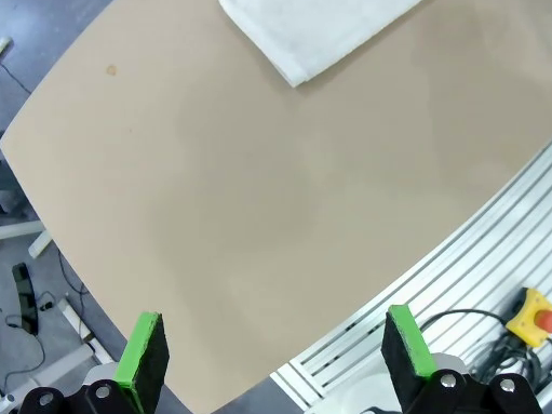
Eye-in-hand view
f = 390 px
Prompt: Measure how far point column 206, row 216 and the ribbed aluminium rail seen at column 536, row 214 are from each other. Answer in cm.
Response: 55.5cm.

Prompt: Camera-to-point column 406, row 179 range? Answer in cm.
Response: 48.5cm.

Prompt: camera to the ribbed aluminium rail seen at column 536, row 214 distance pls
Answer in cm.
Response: 58.6cm.

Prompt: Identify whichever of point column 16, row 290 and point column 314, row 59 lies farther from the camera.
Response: Point column 16, row 290.

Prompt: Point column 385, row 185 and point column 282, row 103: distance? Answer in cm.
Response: 17.0cm.

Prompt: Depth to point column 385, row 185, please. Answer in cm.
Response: 49.0cm.

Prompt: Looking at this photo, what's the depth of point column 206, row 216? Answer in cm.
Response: 52.8cm.

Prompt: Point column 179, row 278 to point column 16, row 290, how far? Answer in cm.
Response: 164.7cm.

